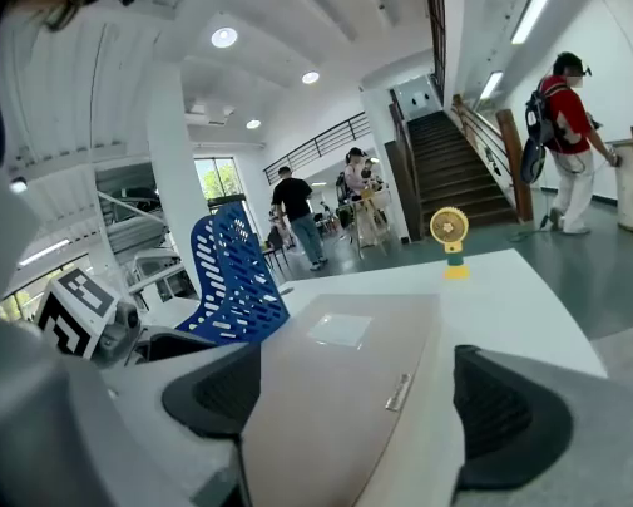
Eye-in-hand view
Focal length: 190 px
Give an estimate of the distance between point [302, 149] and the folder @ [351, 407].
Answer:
The real-world distance between point [302, 149] and the folder @ [351, 407] is approximately 8.02 metres.
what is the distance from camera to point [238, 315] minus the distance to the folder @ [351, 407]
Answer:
The camera's distance to point [238, 315] is greater than its distance to the folder @ [351, 407] by 0.22 metres.
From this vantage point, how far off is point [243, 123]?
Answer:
The depth of point [243, 123] is 6.57 metres.
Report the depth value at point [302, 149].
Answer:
Relative to the camera, point [302, 149] sits at a depth of 6.95 metres.
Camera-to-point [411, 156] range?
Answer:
From where the picture was taken, point [411, 156] is about 3.39 metres away.
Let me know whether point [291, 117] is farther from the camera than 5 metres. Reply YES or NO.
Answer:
YES.
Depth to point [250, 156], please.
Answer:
The camera is separated from point [250, 156] by 7.54 metres.
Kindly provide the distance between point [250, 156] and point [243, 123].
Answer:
Measured in 3D, the distance from point [250, 156] to point [243, 123] is 1.37 metres.
